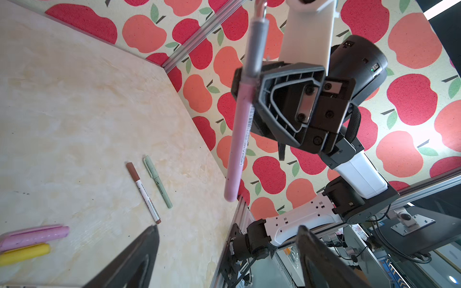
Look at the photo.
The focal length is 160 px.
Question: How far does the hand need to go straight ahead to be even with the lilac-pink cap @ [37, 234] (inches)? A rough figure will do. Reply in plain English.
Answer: Counting only the direction the gripper points, the lilac-pink cap @ [37, 234] is ahead of the jaw tips by 3 in.

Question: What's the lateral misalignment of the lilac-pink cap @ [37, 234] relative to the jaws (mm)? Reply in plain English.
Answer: In the left-right direction, the lilac-pink cap @ [37, 234] is displaced from the claw by 233 mm to the left.

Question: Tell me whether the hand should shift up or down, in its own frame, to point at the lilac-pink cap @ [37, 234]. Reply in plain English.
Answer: In the gripper frame, pointing straight at the lilac-pink cap @ [37, 234] requires the gripper to move down.

